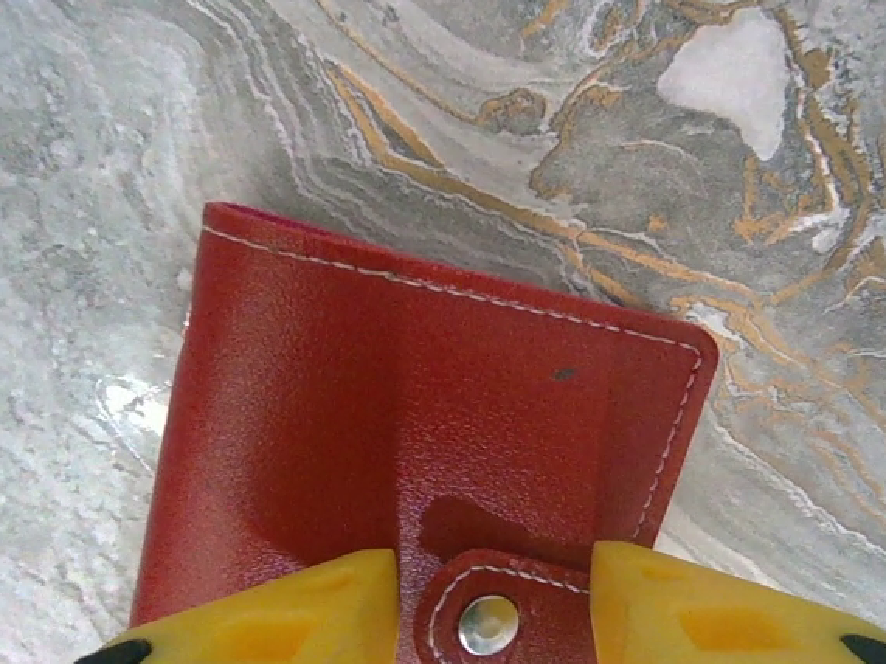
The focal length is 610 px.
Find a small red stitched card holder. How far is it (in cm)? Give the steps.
Location: (481, 425)
Edge pixels: (168, 421), (619, 539)
Size in pixels = √((619 − 168)² + (539 − 421)²) = 466 px
Real size ≈ 7.0 cm
Depth = focal length × real size / size in pixels = 610 × 7.0 / 466 = 9.2 cm
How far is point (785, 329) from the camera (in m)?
0.100
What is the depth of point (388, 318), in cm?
8.4
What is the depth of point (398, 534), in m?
0.091
